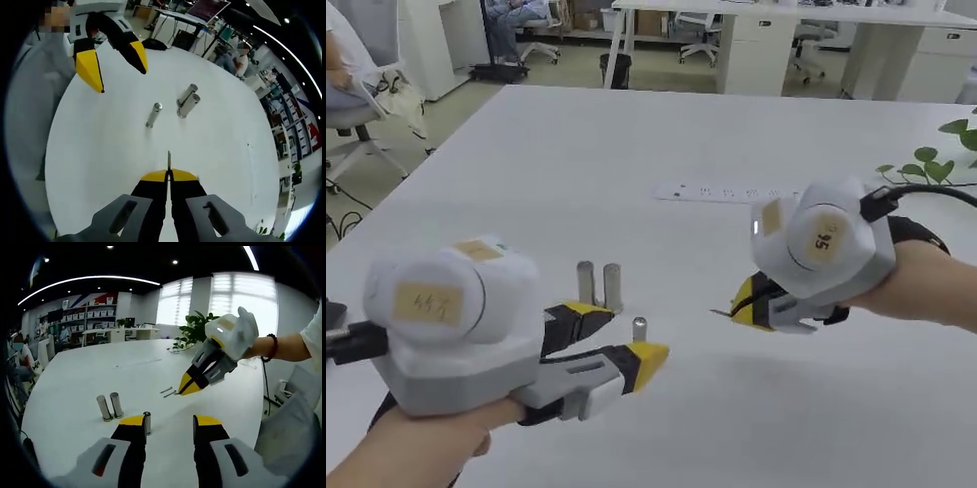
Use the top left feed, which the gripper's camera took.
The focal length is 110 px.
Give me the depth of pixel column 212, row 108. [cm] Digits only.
30.8
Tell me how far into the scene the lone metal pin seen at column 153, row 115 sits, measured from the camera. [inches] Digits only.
6.6
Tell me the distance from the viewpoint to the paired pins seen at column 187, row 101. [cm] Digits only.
21.3
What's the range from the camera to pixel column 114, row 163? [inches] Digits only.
6.1
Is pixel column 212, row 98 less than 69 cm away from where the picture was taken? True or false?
True.
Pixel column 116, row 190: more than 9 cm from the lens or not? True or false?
True.
